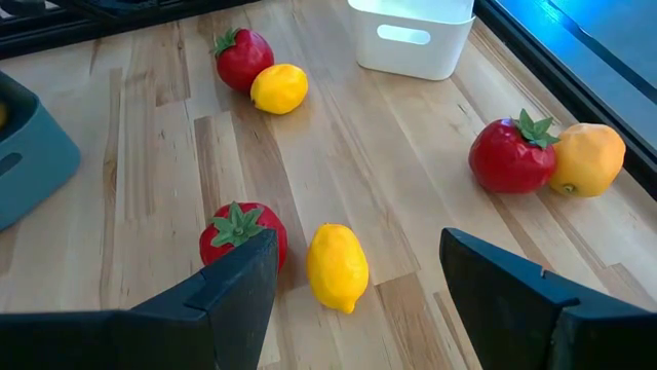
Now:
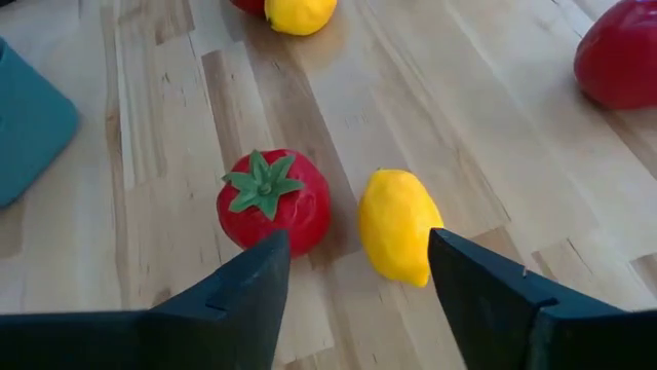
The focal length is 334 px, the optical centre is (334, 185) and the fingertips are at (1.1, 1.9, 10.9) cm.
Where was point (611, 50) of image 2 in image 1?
[487, 154]
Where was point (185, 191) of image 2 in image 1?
[168, 229]
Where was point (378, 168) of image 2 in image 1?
[325, 222]
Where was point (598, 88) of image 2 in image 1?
[483, 178]
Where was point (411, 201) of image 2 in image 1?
[344, 248]
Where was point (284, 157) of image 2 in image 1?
[255, 209]
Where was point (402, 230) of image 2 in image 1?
[336, 268]
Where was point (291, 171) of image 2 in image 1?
[259, 219]
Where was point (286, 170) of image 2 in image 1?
[256, 218]
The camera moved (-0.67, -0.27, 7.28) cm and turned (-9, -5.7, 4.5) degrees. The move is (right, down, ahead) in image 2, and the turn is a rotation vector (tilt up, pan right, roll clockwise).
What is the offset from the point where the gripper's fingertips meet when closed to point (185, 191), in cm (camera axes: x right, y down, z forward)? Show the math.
In image 1: (168, 229)
Lens distortion: small
With the camera's turn undone = (168, 229) rotated by (9, 5.7, -4.5) degrees = (211, 186)
Disparity in x = 211 − 185 = 26 px
Pixels from centre = 211 − 334 = -123 px
Depth = (focal length × move right − pixels from centre × move ahead) ÷ disparity = (334 × (-0.67) − (-123) × 7.28) ÷ 26 = (-223.78 − (-895.44)) ÷ 26 = 671.66 ÷ 26 = 25.8 cm
Right of the camera = (x − centre x) × depth ÷ focal length = (185 − 334) × 25.8 ÷ 334 = -11.5 cm
Down from the camera = (y − centre y) × depth ÷ focal length = (191 − 185) × 25.8 ÷ 334 = 0.5 cm
From the fingertips = (right, down, depth) − fingertips = (-11.5, 0.5, 25.8) − (1.1, 1.9, 10.9) = (-12.6, -1.4, 14.9) cm
Is that point where the fingertips would close? no
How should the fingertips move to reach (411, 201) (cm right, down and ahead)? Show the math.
In image 1: (344, 248)
Lens distortion: small
With the camera's turn undone = (344, 248) rotated by (9, 5.7, -4.5) degrees = (380, 193)
Disparity in x = 380 − 411 = -31 px
Pixels from centre = 380 − 334 = 46 px
Depth = (focal length × move right − pixels from centre × move ahead) ÷ disparity = (334 × (-0.67) − 46 × 7.28) ÷ (-31) = (-223.78 − 334.88) ÷ (-31) = -558.66 ÷ (-31) = 18.0 cm
Right of the camera = (x − centre x) × depth ÷ focal length = (411 − 334) × 18.0 ÷ 334 = 4.1 cm
Down from the camera = (y − centre y) × depth ÷ focal length = (201 − 185) × 18.0 ÷ 334 = 0.9 cm
From the fingertips = (right, down, depth) − fingertips = (4.1, 0.9, 18.0) − (1.1, 1.9, 10.9) = (3.0, -1.0, 7.1) cm
Is that point where the fingertips would close? no
